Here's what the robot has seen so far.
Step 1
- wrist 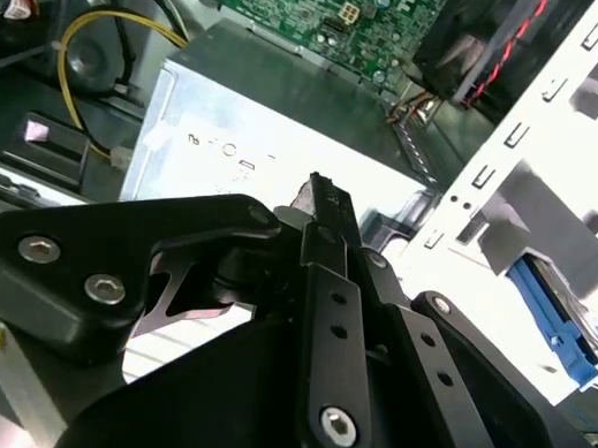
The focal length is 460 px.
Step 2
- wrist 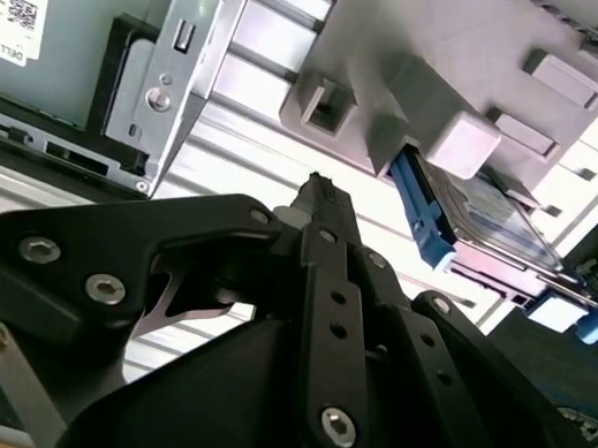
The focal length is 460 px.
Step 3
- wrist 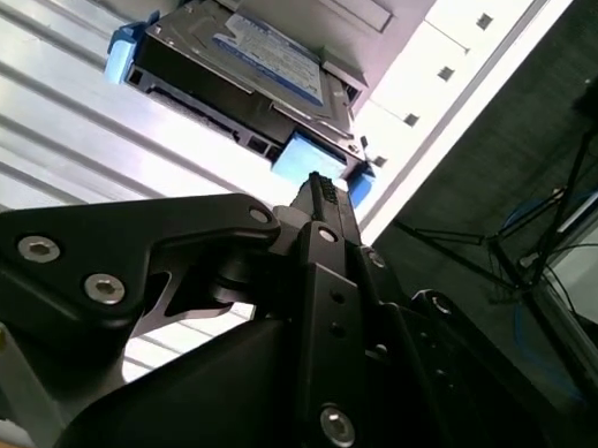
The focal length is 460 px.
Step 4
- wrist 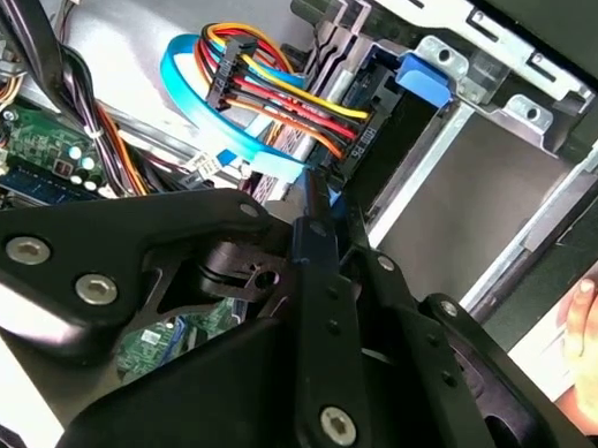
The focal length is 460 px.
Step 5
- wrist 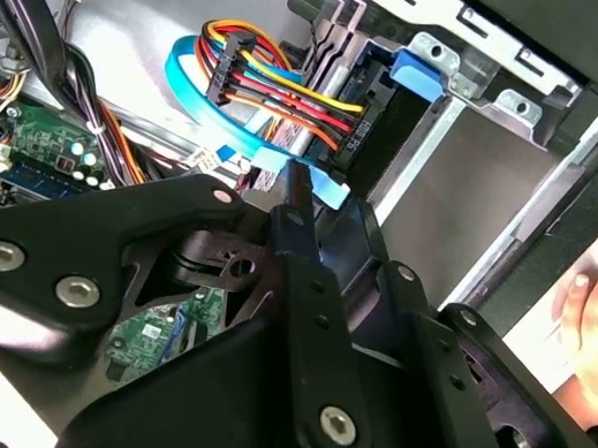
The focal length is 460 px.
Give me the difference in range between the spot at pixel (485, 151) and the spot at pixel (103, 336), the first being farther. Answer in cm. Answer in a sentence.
That's about 16.4 centimetres.
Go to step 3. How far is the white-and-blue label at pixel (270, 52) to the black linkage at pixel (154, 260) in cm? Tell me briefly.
18.1 centimetres or so.
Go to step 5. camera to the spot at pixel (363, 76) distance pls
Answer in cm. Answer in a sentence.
It's 15.9 centimetres away.
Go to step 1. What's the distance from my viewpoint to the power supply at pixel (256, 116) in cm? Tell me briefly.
Depth: 20.5 centimetres.
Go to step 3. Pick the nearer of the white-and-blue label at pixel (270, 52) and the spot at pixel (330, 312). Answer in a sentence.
I'd say the spot at pixel (330, 312).
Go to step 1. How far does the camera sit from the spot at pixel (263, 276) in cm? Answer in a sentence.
It's roughly 11.2 centimetres from the lens.
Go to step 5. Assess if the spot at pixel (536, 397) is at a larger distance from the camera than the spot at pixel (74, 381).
Yes.
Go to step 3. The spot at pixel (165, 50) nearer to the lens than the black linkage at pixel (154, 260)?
No.
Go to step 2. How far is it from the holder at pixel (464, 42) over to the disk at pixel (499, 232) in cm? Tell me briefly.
14.3 centimetres
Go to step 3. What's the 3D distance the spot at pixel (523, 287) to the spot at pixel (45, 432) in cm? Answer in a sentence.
I'd say 116.7 centimetres.
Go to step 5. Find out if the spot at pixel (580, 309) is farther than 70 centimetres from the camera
No.
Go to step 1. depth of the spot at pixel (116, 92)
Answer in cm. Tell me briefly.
About 35.0 centimetres from the camera.
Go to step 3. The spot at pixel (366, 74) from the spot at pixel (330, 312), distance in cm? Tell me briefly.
26.5 centimetres or so.
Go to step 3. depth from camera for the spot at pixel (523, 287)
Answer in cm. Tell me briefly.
Depth: 107.9 centimetres.
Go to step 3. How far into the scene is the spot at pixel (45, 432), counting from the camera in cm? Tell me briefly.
Roughly 6.7 centimetres from the viewpoint.
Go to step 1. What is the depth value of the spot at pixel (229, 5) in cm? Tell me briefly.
Around 31.2 centimetres.
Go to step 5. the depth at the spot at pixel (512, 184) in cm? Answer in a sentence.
I'd say 19.8 centimetres.
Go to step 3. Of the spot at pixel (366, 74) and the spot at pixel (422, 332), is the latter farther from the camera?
No.
